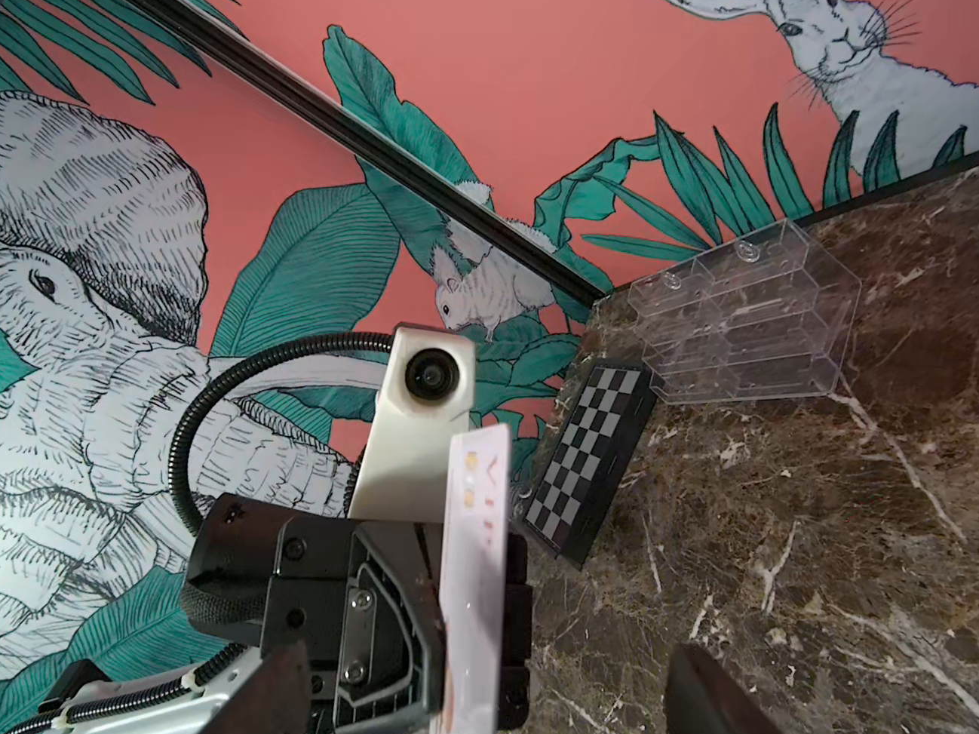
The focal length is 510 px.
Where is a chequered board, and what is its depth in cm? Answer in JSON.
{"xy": [571, 502], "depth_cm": 62.6}
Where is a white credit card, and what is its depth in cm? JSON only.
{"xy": [475, 514], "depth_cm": 10.9}
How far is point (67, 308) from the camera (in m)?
0.68
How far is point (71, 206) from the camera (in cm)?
68.2
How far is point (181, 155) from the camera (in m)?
0.73
